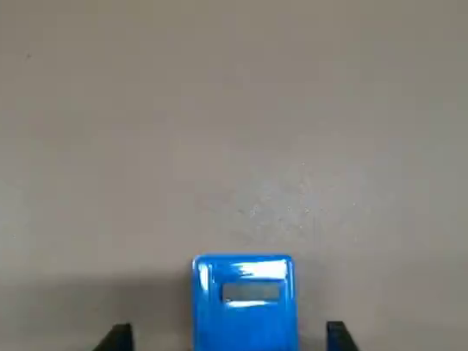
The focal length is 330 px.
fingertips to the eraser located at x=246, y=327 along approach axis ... 6mm
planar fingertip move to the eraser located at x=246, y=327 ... 6mm right; 4mm down
